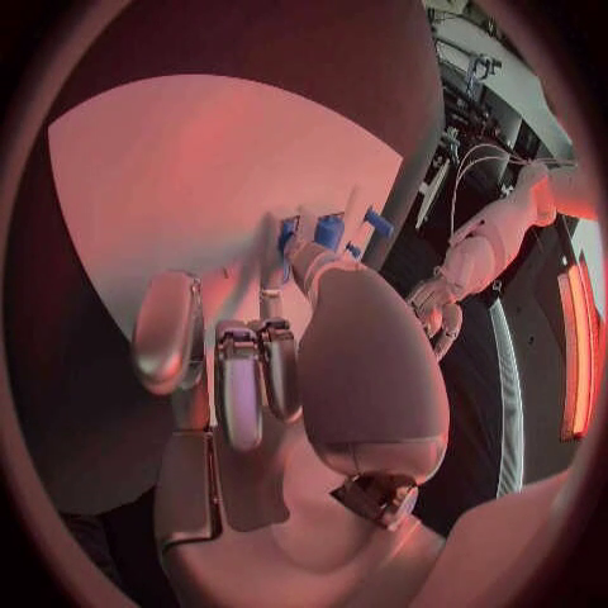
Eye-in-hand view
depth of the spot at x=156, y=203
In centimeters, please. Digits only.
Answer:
5.8
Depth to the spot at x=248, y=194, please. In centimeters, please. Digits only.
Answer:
9.5
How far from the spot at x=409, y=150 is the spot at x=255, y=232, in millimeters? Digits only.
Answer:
341
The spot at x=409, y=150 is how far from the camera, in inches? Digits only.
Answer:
9.5
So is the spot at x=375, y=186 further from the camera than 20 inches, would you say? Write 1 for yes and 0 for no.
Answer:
0
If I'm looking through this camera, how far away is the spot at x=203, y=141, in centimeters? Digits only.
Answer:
5.9
